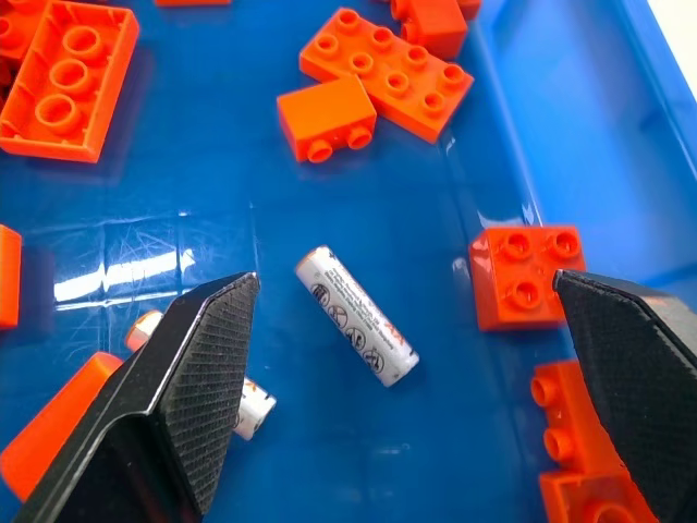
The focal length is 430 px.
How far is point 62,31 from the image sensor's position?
150 millimetres

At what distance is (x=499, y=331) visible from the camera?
13.4 centimetres

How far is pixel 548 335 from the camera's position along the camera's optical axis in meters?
0.13

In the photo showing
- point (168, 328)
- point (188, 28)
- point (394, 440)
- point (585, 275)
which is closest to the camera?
point (168, 328)

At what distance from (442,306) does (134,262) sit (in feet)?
0.33

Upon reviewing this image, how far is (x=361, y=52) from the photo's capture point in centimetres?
15.4

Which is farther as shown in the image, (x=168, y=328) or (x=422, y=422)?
(x=422, y=422)

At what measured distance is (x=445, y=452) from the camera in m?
0.12

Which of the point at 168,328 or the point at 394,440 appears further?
the point at 394,440

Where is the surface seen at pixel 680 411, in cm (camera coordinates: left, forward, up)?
(-5.1, 6.4, -2.3)

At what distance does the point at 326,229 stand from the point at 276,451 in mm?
70

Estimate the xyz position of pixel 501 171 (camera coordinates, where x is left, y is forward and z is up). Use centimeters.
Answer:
(-5.7, 15.4, 3.2)

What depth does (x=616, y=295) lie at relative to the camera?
7.8 cm

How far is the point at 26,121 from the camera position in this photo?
0.14 m

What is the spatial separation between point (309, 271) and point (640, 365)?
3.28 inches

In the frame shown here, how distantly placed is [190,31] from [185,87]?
2.7 centimetres

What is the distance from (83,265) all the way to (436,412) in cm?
11.8

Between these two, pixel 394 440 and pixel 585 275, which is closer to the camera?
pixel 585 275

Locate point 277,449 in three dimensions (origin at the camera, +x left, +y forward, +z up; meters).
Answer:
(0.019, 0.120, -0.053)

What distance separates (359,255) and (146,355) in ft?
0.28

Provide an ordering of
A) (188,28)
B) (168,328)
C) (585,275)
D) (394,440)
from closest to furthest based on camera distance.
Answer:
(168,328), (585,275), (394,440), (188,28)

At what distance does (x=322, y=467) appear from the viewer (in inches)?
4.68

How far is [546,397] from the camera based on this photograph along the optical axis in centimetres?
11.6
